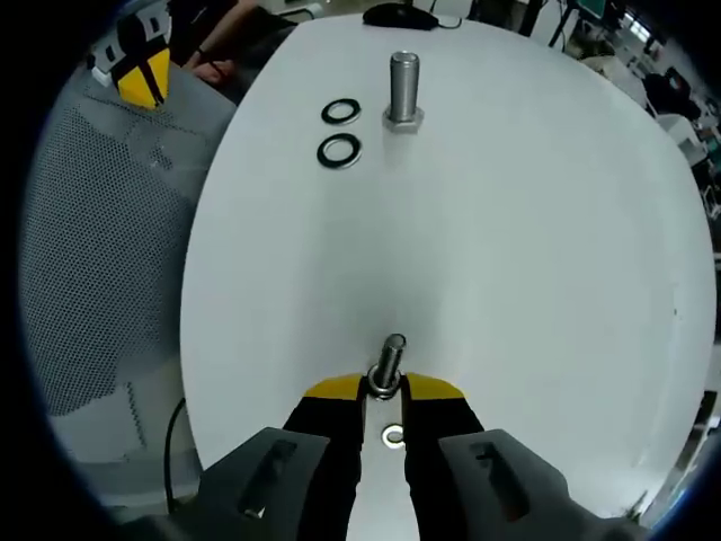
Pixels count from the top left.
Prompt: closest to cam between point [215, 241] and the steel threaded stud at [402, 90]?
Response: The steel threaded stud at [402, 90].

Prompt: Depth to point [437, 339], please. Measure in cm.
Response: About 14.5 centimetres.

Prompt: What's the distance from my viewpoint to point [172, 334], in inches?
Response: About 6.9 inches.

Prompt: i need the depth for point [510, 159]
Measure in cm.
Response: About 16.2 centimetres.

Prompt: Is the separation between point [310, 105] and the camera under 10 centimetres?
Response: No.

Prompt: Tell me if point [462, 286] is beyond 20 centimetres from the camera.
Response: No.

